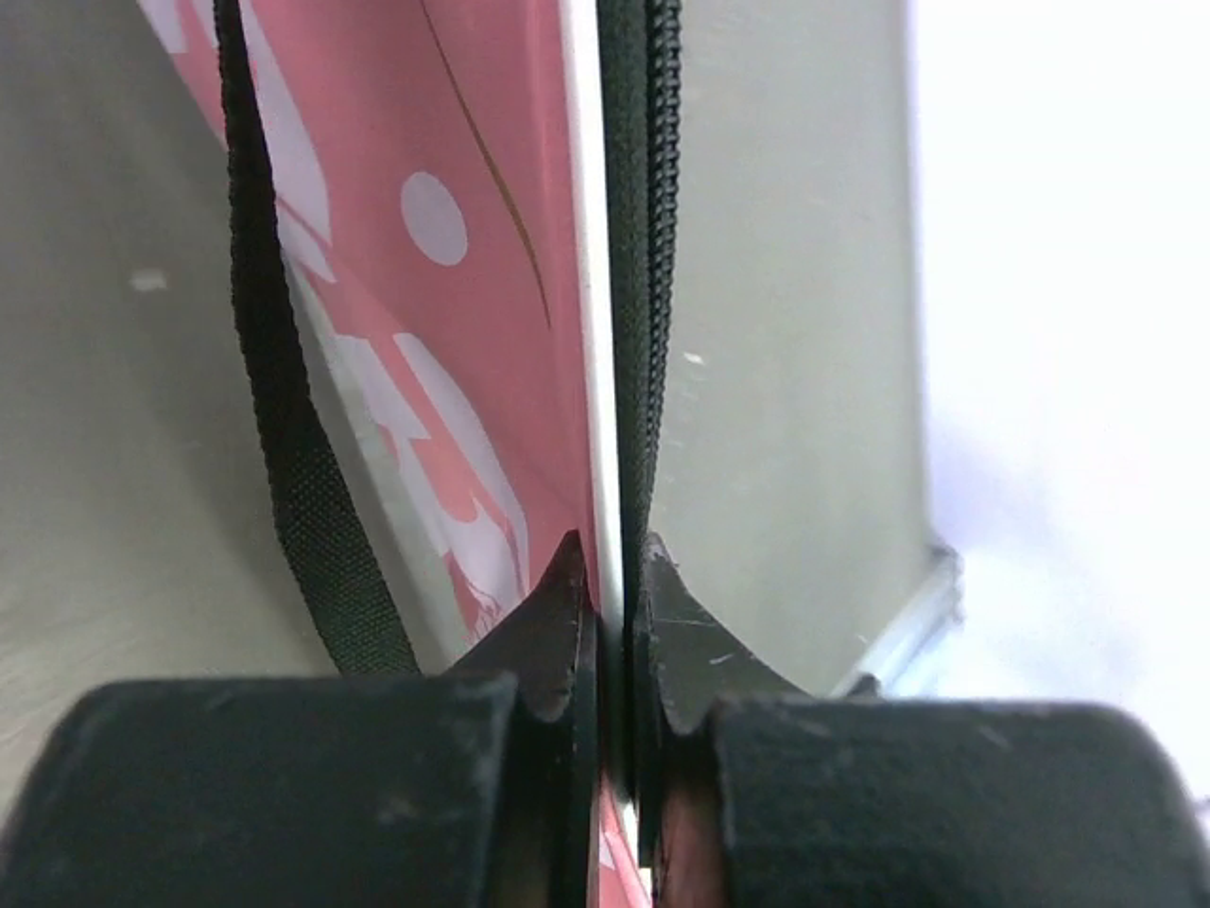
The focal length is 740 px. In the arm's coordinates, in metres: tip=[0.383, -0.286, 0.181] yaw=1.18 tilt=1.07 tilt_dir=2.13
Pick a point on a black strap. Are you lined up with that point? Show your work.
Black strap: pixel (322, 534)
Where the gripper would land if lowered vertically: (298, 489)
Error right in the picture ≈ 0.008 m
Error up in the picture ≈ -0.017 m
Picture right, in the arm's axes = (cos(yaw), sin(yaw)) = (cos(1.18), sin(1.18)) = (0.381, 0.925)
Picture up, in the arm's axes = (-sin(yaw), cos(yaw)) = (-0.925, 0.381)
Move = error right * picture right + error up * picture up = 0.008 * (0.381, 0.925) + (-0.017) * (-0.925, 0.381) = (0.019, 0.001) m
Goal = tip + move = (0.383, -0.286) + (0.019, 0.001) = (0.402, -0.285) m
Length of the move = sqrt(0.019^2 + 0.001^2) = 0.019 m
Lined up (within 0.02 m)? 0.019 < 0.02, so yes
